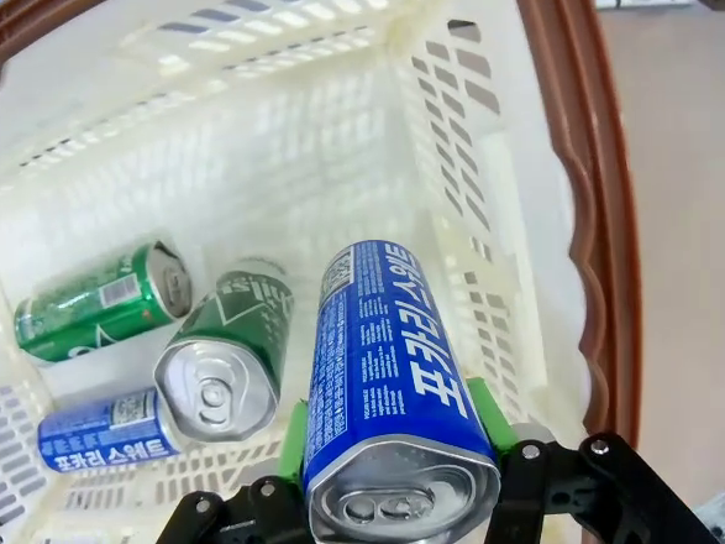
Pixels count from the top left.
In this photo, of the point at <548, 255> and the point at <707, 120>, the more distant one is the point at <707, 120>.
The vector from the slim blue metal can near <393, 376> to the point at <724, 534> has a length of 40.2 in.
The slim blue metal can near <393, 376> is at a depth of 4.6 in.
